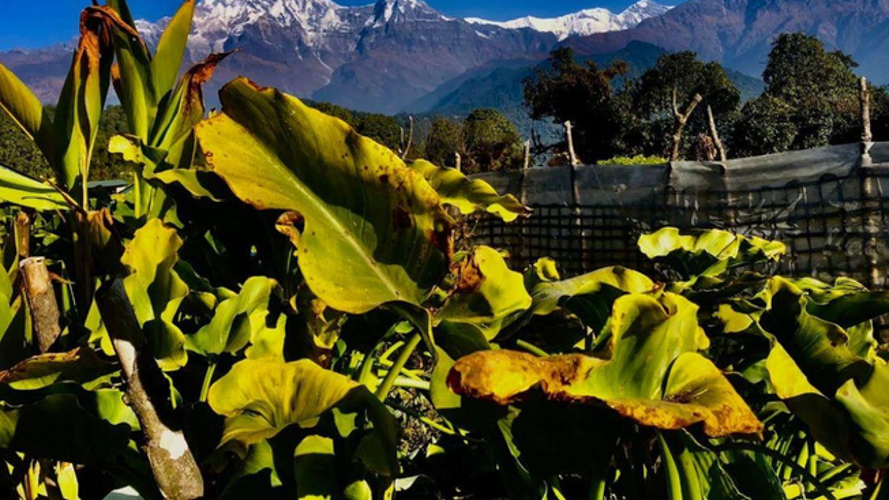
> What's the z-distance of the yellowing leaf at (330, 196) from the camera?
Around 1.23 metres
